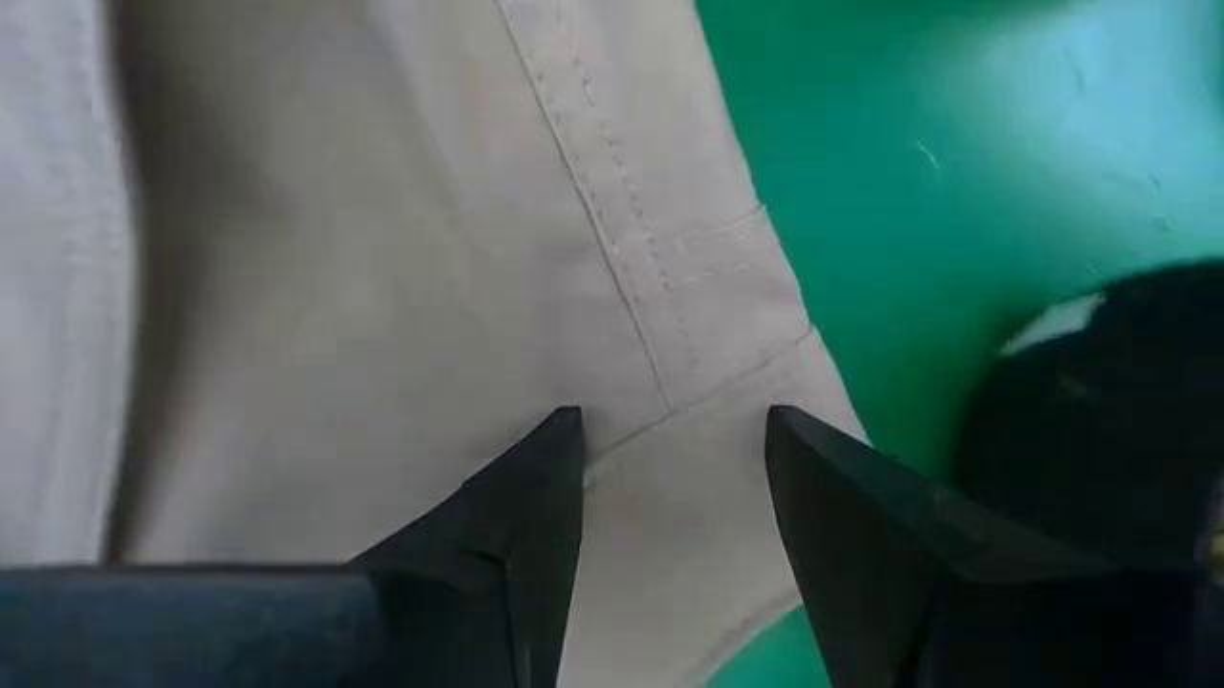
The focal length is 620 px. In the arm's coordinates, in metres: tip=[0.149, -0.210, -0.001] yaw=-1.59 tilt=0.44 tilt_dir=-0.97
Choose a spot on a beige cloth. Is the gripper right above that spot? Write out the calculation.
Beige cloth: pixel (452, 232)
Where the gripper would land: (652, 441)
Offset right in the picture ≈ -0.036 m
Offset up in the picture ≈ 0.038 m
Picture right, in the arm's axes = (cos(yaw), sin(yaw)) = (cos(-1.59), sin(-1.59)) = (-0.019, -1.000)
Picture up, in the arm's axes = (-sin(yaw), cos(yaw)) = (1.000, -0.019)
Move = offset right * picture right + offset up * picture up = -0.036 * (-0.019, -1.000) + 0.038 * (1.000, -0.019) = (0.039, 0.035) m
Goal = tip + move = (0.149, -0.210) + (0.039, 0.035) = (0.188, -0.175) m
Distance to move = sqrt(0.039^2 + 0.035^2) = 0.052 m
Lined up (within 0.02 m)? 0.052 >= 0.02, so no
